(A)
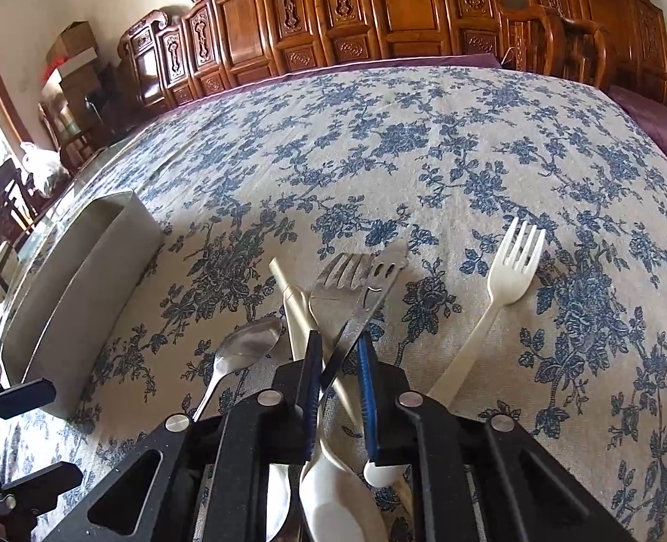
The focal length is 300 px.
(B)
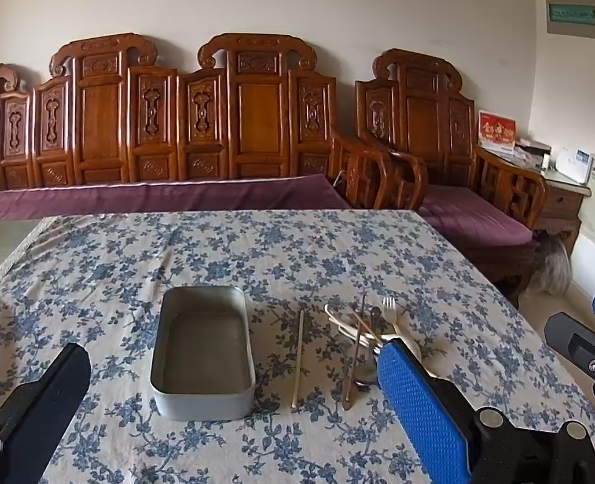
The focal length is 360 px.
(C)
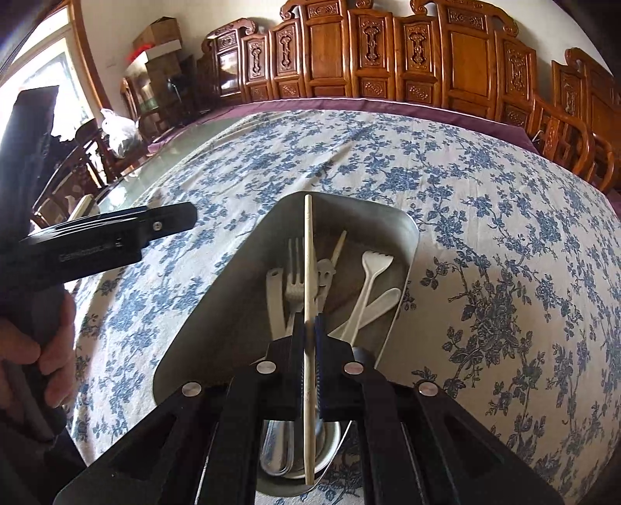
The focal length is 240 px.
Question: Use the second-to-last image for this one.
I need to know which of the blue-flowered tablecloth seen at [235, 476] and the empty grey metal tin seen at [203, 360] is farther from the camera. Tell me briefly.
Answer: The empty grey metal tin.

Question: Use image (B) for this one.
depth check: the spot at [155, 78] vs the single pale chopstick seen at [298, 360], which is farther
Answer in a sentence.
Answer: The spot at [155, 78] is the more distant one.

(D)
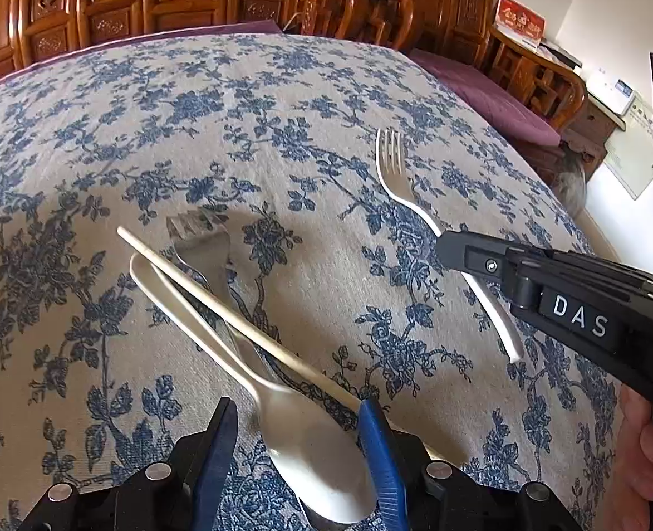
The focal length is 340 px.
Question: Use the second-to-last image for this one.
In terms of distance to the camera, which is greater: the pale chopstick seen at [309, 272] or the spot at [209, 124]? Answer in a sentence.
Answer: The spot at [209, 124] is the farther one.

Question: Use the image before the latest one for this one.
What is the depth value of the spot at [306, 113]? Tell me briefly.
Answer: Close to 508 mm.

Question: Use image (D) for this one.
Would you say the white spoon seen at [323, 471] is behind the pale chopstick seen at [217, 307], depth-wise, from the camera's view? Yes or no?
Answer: no

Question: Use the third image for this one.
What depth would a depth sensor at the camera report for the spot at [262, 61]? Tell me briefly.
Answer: Depth: 1027 mm.

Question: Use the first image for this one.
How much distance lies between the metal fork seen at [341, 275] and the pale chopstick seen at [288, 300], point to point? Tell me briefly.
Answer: roughly 32 mm

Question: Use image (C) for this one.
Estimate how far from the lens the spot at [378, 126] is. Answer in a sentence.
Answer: It's about 408 mm away.

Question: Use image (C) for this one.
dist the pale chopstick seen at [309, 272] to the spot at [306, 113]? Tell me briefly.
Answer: Approximately 520 mm.

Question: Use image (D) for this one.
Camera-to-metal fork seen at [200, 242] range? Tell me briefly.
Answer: 153 mm from the camera.

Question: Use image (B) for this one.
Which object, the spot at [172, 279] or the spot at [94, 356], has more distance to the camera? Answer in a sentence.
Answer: The spot at [172, 279] is farther.

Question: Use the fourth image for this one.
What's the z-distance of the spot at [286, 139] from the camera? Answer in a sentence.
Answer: Its depth is about 248 mm.

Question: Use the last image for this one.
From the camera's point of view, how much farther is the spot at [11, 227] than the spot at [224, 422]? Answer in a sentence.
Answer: I'd say 57 mm.

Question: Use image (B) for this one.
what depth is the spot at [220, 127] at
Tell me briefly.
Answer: Depth: 1447 mm.

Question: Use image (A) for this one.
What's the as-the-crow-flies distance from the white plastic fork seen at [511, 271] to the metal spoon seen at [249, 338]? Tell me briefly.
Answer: ~147 mm

